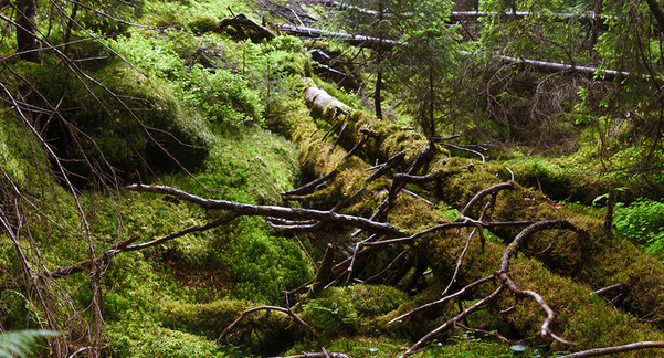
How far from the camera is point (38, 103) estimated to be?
5.07 metres

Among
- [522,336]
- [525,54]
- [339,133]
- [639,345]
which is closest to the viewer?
[639,345]

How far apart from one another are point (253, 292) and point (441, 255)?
1777mm

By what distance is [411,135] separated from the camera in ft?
20.2

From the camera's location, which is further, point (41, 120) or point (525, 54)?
point (525, 54)

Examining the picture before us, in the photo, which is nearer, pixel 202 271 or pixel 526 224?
pixel 526 224

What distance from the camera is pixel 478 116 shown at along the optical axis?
954 centimetres

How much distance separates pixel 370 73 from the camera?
949 centimetres

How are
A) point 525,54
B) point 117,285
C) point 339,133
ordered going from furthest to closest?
point 525,54, point 339,133, point 117,285

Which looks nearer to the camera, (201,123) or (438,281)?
(438,281)

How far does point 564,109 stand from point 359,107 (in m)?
4.71

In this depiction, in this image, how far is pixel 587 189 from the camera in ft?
23.3

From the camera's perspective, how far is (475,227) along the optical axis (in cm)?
403

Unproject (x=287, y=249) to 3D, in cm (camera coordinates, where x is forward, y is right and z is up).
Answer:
(563, -43, -71)

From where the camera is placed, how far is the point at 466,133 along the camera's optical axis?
10.4m

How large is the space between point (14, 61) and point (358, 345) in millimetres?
3766

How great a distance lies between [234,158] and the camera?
6414mm

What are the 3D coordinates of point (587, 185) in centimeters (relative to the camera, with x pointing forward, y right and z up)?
(711, 350, -8)

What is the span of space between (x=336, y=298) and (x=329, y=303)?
0.09m

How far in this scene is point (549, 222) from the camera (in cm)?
401

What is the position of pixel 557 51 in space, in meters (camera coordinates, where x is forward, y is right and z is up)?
(9.03, 3.96, 2.24)

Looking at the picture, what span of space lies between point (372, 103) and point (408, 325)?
9210 millimetres

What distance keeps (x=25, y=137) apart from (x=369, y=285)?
3.11 m
